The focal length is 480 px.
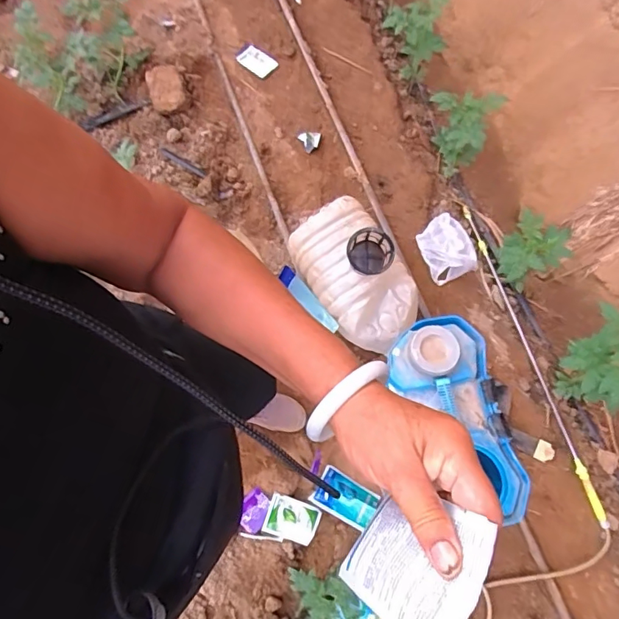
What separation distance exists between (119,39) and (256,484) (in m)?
1.451

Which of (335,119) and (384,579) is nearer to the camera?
(384,579)

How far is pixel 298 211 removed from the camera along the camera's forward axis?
1511mm

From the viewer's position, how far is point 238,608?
113.0cm

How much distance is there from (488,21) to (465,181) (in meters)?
0.510

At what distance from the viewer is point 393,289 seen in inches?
47.99

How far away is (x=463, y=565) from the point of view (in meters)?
0.264

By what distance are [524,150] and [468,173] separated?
0.175m

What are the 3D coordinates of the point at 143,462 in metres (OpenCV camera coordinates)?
(-0.133, 0.122, 0.386)

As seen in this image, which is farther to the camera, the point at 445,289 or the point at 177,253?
the point at 445,289

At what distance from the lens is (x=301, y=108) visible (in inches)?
63.86

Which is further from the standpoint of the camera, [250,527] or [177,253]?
[250,527]

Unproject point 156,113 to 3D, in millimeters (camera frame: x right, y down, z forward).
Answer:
(-494, -632, 1556)

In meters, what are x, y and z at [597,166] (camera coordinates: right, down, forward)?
(0.797, -0.397, 1.336)

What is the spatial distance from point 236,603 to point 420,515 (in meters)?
1.053

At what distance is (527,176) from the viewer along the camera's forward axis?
1478mm

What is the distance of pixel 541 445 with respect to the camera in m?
1.258

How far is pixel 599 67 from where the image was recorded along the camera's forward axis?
1.321 metres

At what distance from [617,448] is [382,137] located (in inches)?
45.45

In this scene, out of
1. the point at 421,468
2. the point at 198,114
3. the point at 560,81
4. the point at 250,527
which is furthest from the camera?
the point at 198,114

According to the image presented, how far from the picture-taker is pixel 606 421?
4.381 ft

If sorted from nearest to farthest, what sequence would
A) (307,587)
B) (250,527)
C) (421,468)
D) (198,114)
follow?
(421,468) < (307,587) < (250,527) < (198,114)

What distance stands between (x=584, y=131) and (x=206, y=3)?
1.353 m
